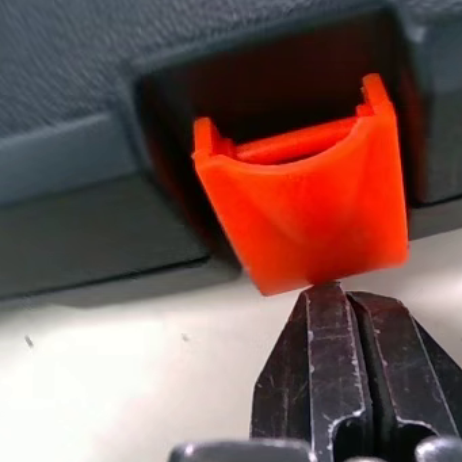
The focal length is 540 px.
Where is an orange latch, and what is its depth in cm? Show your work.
Location: (302, 201)
Opposite edges: (214, 213), (401, 165)
Apparent span = √((401 - 214)² + (213 - 165)²) = 193 px
Real span ≈ 2.6 cm
Depth = focal length × real span / apparent span = 540 × 2.6 / 193 = 7.3 cm
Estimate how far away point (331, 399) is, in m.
0.07
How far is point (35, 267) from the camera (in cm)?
8.8
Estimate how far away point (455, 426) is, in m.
0.06
